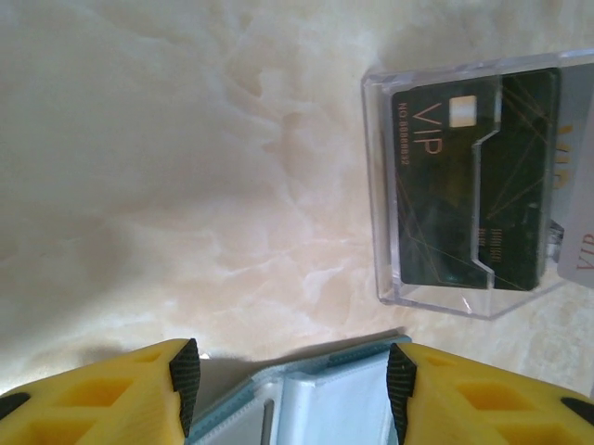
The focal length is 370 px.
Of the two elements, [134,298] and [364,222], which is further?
[364,222]

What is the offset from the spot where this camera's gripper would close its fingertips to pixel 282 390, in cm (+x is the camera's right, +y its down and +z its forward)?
(-0.4, 3.5, 5.8)

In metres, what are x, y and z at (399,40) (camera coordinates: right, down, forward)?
(0.047, -0.080, 0.157)

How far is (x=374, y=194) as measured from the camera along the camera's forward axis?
165mm

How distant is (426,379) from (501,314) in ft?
0.679

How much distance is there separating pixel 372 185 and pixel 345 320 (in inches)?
2.48

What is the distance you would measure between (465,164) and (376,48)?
6.0cm

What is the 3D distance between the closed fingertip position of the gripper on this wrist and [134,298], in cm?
5.3

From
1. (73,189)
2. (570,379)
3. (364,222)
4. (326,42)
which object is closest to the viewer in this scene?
(73,189)

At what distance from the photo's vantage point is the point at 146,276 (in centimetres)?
11.2

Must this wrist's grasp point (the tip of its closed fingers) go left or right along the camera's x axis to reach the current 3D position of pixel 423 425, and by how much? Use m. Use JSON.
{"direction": "right", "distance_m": 0.025}

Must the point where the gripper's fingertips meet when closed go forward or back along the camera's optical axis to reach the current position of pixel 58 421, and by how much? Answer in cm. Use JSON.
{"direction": "back", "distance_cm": 3.7}

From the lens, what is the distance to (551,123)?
0.129m

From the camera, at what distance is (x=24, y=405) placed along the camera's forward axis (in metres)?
0.060

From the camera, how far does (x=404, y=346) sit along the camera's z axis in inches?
3.37

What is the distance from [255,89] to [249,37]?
0.053 feet

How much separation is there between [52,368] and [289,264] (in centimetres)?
8.3

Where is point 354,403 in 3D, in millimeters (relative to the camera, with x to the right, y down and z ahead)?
(30, 86, 175)

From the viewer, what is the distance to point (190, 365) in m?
0.088

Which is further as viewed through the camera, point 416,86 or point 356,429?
point 356,429

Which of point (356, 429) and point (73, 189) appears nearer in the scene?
point (73, 189)

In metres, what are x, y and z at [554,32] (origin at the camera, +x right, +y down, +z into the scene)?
(0.173, -0.126, 0.237)

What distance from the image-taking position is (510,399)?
6.7cm

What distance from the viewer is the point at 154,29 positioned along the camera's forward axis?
101 millimetres

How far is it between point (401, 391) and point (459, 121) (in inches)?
4.03

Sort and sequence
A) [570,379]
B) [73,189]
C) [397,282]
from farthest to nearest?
[570,379] > [397,282] > [73,189]

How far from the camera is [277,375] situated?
14.9 cm
